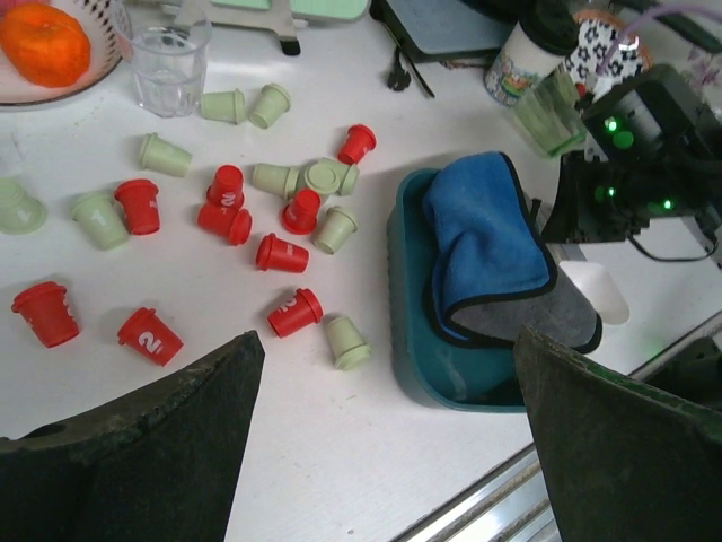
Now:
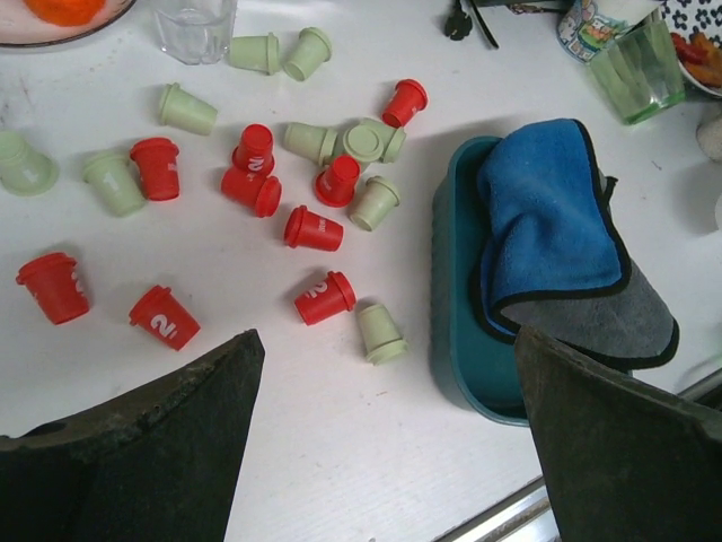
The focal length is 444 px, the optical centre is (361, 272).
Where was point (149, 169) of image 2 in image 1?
[132, 207]
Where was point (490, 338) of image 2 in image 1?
[445, 343]
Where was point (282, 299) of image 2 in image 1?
[256, 316]
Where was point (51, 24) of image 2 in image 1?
[39, 86]
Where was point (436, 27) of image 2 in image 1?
[380, 81]
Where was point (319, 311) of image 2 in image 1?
[291, 323]
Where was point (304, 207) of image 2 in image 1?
[272, 234]
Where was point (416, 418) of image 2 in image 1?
[384, 417]
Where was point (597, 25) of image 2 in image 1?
[515, 77]
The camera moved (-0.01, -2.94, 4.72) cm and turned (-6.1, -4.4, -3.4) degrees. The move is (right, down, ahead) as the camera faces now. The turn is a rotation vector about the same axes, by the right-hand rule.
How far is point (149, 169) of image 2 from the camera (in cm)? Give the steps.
Same point in image 1: (132, 207)
Lens distortion: small
With the camera's turn undone = (132, 207) rotated by (6.1, 4.4, 3.4) degrees = (175, 149)
Shift in x = 175 - 149 = 26 px
Pixels from centre = 175 - 361 = -186 px
Depth = (focal length * move right - pixels from centre * move ahead) / shift = (444 * (-0.01) - (-186) * 4.72) / 26 = (-4.44 - (-877.92)) / 26 = 873.48 / 26 = 33.6 cm
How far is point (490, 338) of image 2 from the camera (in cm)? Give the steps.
Same point in image 1: (445, 343)
Lens distortion: small
With the camera's turn undone = (445, 343) rotated by (6.1, 4.4, 3.4) degrees = (477, 302)
Shift in y = 302 - 338 = -36 px
Pixels from centre = 302 - 272 = 30 px
Depth = (focal length * move down - pixels from centre * move ahead) / shift = (444 * (-2.94) - 30 * 4.72) / (-36) = (-1305.36 - 141.6) / (-36) = -1446.96 / (-36) = 40.2 cm
